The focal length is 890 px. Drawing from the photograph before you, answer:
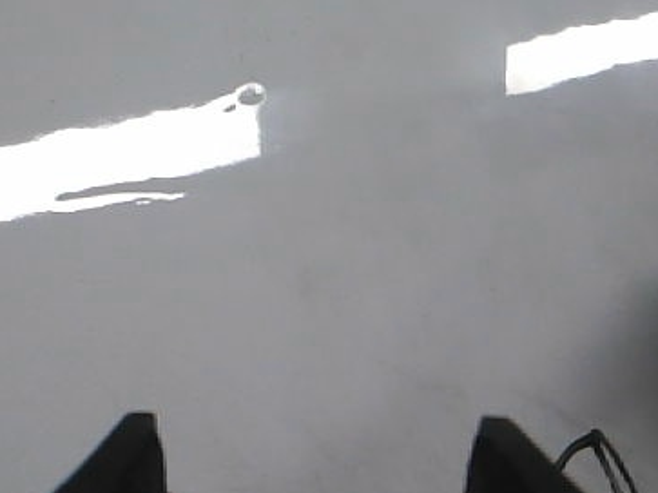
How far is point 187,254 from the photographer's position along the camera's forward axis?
0.232 meters

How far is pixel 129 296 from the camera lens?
0.221 m

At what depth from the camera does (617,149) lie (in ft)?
1.055

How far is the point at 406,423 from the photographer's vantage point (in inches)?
9.56

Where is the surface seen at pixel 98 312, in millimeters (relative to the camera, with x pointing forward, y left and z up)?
(216, 56, -16)

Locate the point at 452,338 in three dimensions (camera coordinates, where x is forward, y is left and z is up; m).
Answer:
(0.259, -0.036, -0.026)

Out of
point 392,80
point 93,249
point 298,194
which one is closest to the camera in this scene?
point 93,249

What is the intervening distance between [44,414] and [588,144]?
0.206m

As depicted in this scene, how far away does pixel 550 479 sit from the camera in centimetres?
9.6

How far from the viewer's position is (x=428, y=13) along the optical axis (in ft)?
0.997

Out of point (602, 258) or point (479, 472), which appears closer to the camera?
point (479, 472)

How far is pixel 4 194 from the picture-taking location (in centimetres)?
21.5

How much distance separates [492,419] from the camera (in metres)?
0.113

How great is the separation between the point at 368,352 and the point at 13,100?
4.49 inches

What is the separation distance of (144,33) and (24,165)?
0.055 meters

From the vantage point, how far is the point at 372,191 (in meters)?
0.266

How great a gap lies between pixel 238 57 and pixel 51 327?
98 mm

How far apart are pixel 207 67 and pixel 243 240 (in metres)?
0.053

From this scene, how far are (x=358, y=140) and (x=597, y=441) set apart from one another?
0.375 feet

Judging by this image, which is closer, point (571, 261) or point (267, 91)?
point (267, 91)

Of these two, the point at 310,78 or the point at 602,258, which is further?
the point at 602,258

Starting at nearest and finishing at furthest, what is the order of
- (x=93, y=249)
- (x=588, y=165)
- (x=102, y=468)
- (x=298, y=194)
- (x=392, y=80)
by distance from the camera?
1. (x=102, y=468)
2. (x=93, y=249)
3. (x=298, y=194)
4. (x=392, y=80)
5. (x=588, y=165)

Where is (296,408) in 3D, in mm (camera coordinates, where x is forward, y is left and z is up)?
(230, 8, -42)
